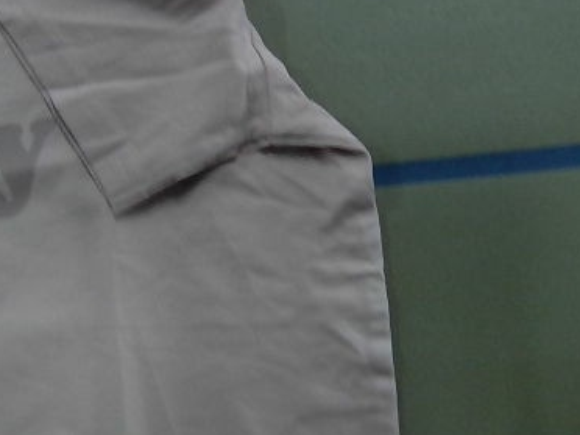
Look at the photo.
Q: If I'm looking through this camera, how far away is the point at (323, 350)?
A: It's about 303 mm away.
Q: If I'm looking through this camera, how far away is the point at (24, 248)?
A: It's about 319 mm away.
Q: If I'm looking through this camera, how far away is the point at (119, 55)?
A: It's about 323 mm away.
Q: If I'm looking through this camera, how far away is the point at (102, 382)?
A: It's about 310 mm away.
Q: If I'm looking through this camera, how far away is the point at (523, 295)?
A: It's about 297 mm away.
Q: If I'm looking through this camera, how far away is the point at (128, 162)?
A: It's about 316 mm away.
